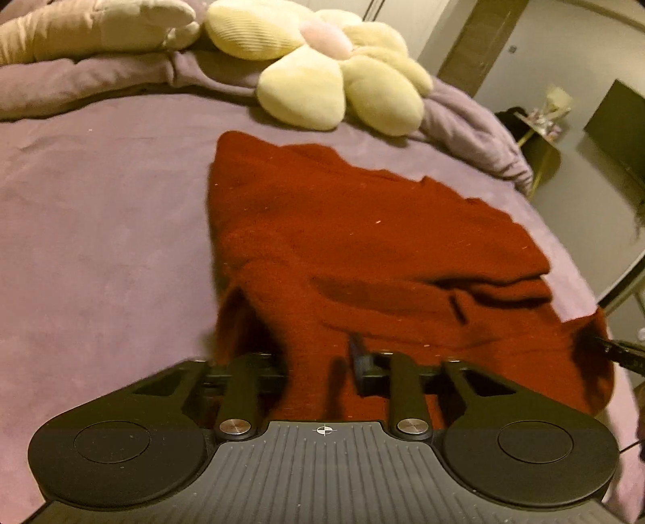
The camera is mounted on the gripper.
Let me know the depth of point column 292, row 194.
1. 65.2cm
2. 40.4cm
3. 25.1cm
3
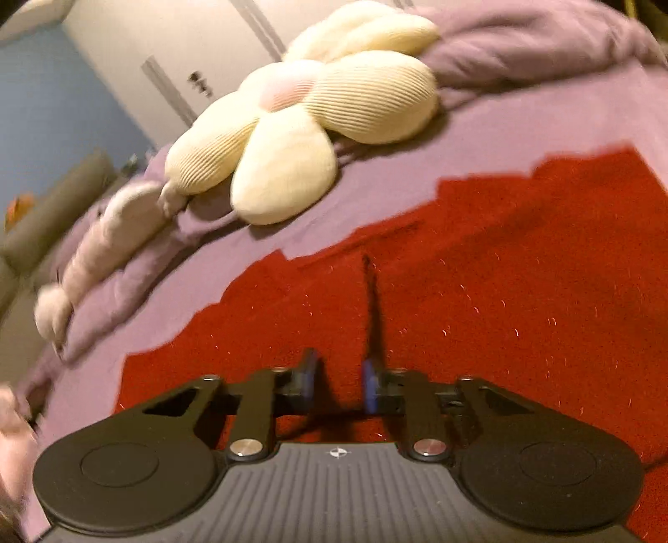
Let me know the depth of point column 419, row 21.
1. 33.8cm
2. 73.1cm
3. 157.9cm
1
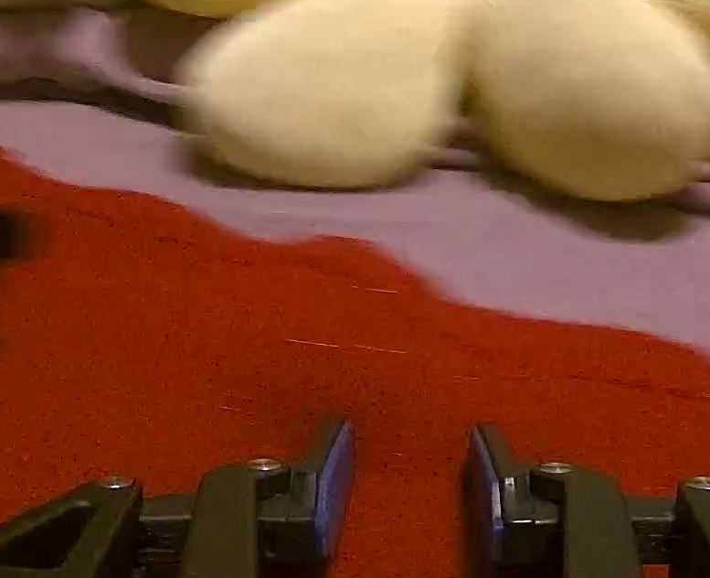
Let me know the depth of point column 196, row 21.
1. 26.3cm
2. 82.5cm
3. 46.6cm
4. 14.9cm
3
